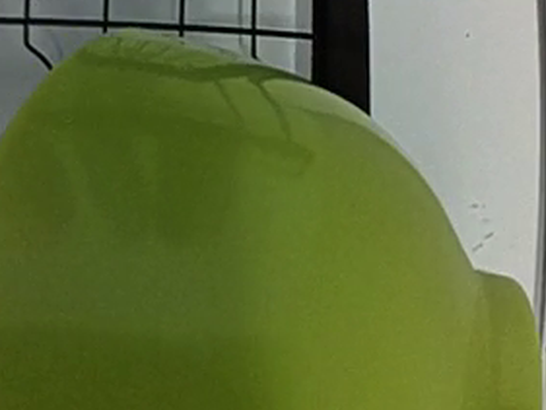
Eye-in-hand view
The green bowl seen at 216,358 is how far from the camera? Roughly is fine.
Depth: 2 in.
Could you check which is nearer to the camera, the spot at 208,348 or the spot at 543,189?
The spot at 208,348, it seems.
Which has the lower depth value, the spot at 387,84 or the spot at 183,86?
That would be the spot at 183,86.
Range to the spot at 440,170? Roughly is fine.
It's about 15 in away.
